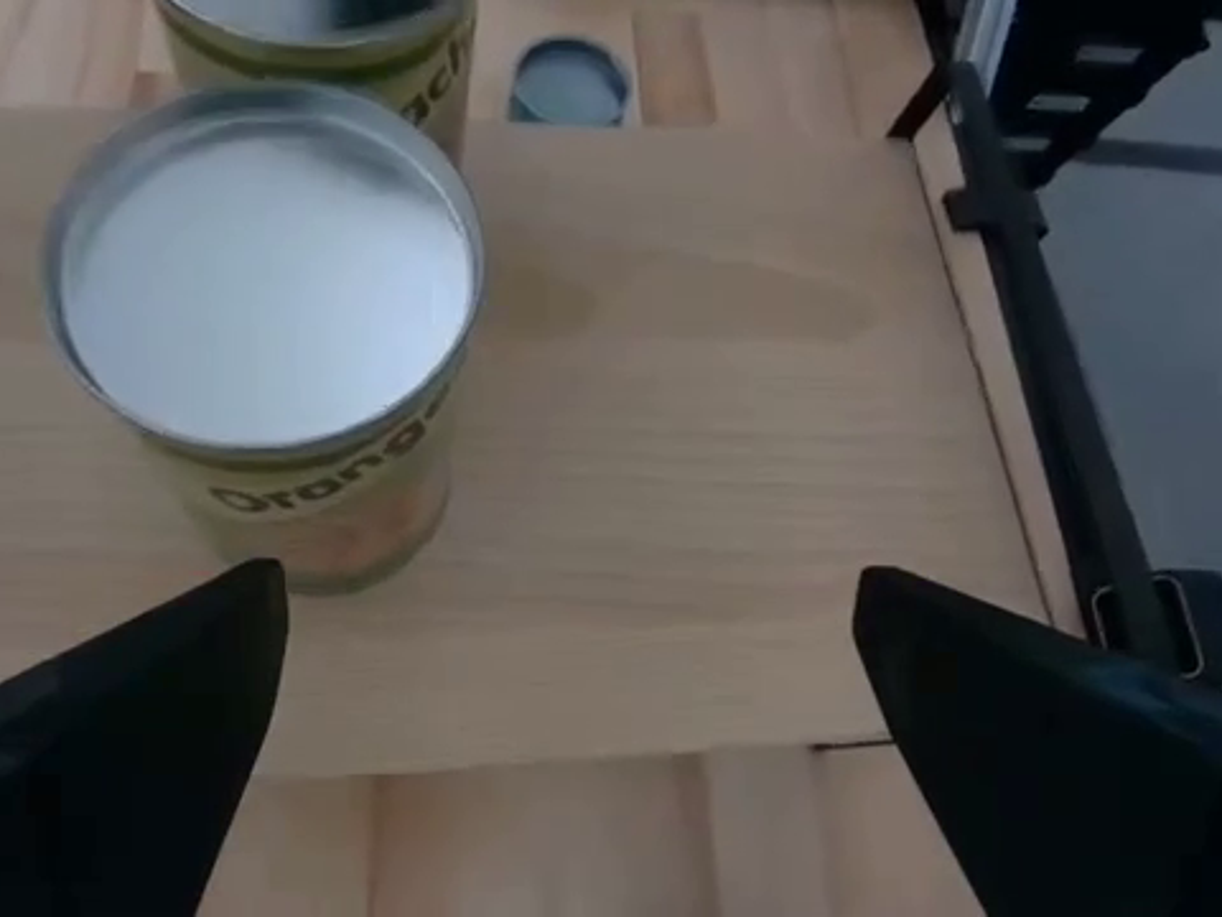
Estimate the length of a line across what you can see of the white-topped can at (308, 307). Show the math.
Real size ~ 6.6 cm
Edges: (144, 442), (464, 182)
Apparent size = sqrt((464 - 144)**2 + (442 - 182)**2) = 412 px
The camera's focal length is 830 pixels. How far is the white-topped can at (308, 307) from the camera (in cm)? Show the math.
Distance from the camera = focal length * real size / apparent size = 830 * 6.6 / 412 = 13.3 cm
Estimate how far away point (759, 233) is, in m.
0.266
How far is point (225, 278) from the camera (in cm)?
12.8
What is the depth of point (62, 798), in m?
0.061
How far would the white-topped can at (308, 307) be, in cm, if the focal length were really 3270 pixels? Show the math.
Distance from the camera = focal length * real size / apparent size = 3270 * 6.6 / 412 = 52.4 cm
